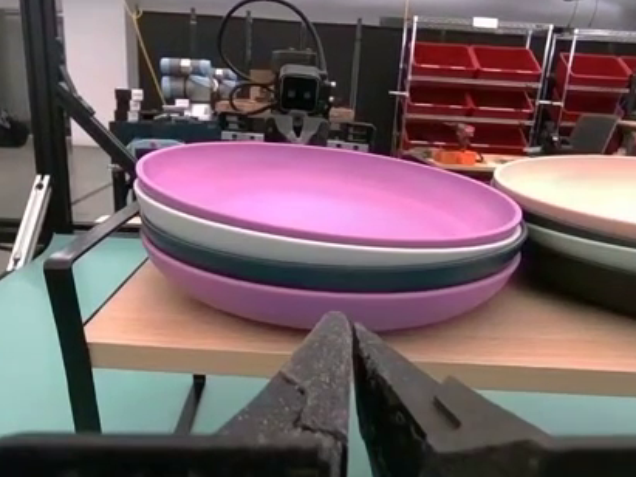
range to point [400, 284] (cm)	18.1
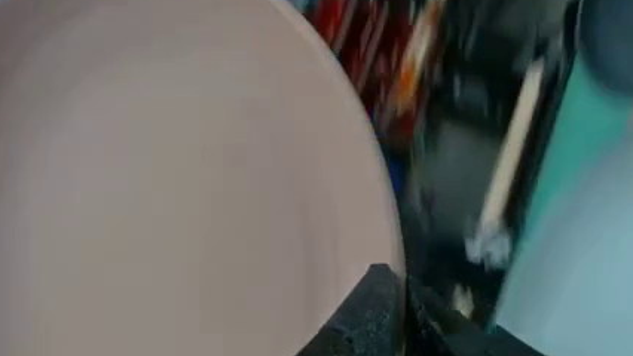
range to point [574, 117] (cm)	59.9
